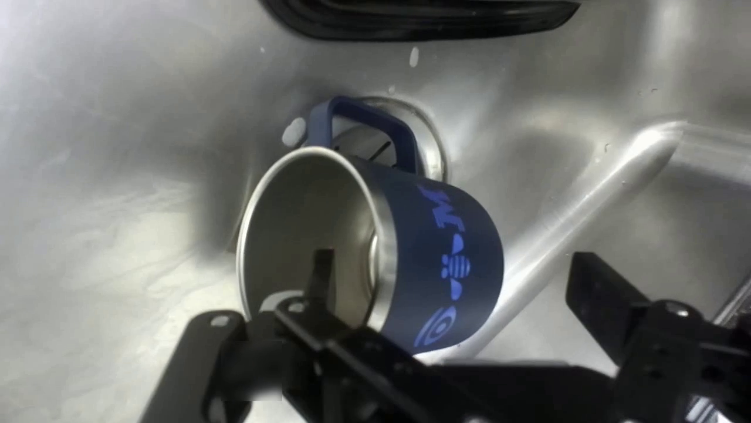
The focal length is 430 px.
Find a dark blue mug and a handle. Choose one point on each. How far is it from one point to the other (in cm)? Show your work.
Dark blue mug: pixel (408, 231), depth: about 15.0 cm
Handle: pixel (342, 106), depth: about 19.2 cm
Gap across the image: about 6.0 cm
Depth gap = 19.2 - 15.0 = 4.2 cm
Total distance = sqrt(gap across the image^2 + depth gap^2) = sqrt(6.0^2 + 4.2^2) = 7.3 cm
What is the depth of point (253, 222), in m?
0.189
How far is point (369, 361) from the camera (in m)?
0.087
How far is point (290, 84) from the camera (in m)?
0.184
